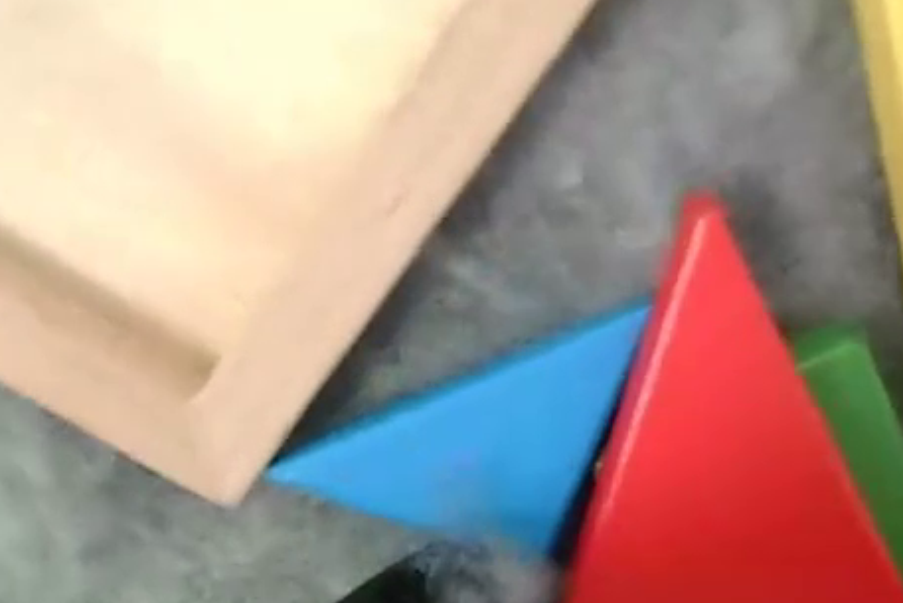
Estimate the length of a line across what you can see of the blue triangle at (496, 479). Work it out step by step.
Actual span ≈ 2.3 cm
Edges: (454, 382), (530, 558)
Apparent span = √((530 − 454)² + (558 − 382)²) = 192 px
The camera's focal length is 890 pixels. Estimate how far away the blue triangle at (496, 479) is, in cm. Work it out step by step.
Distance from the camera = focal length × actual span / apparent span = 890 × 2.3 / 192 = 10.7 cm
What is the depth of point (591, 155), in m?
0.101
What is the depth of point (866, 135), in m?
0.103
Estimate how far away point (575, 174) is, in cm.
10.1
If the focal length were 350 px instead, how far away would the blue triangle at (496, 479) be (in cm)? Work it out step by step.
Distance from the camera = focal length × actual span / apparent span = 350 × 2.3 / 192 = 4.2 cm
